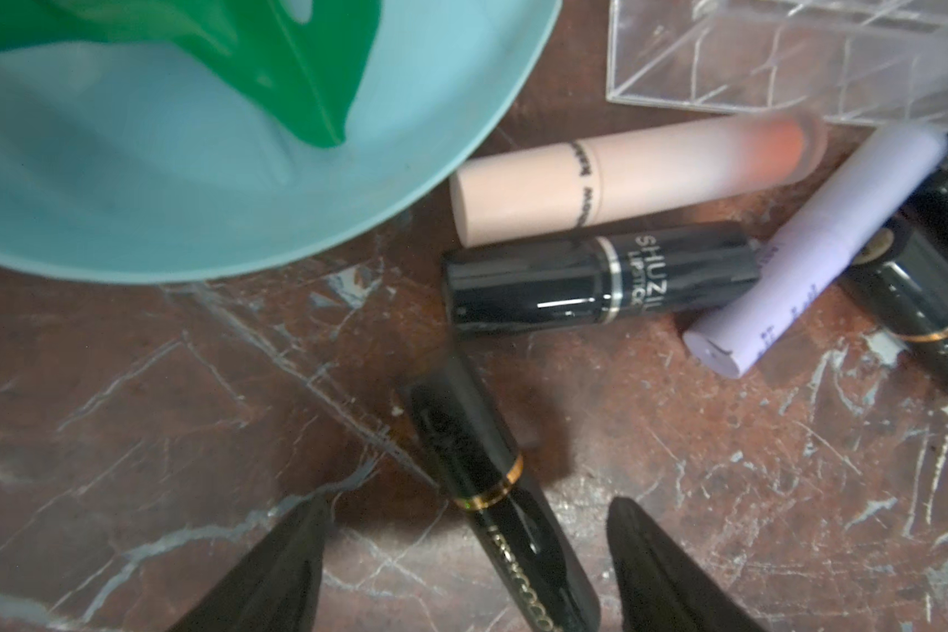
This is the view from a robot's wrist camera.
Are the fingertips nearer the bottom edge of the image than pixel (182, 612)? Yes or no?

No.

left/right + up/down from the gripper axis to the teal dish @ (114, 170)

Shift 3 in left and 3 in up.

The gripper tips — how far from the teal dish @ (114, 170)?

My estimate: 4 in.

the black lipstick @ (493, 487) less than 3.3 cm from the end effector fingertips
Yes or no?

Yes.

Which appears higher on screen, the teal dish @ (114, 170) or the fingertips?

The teal dish @ (114, 170) is higher in the shot.

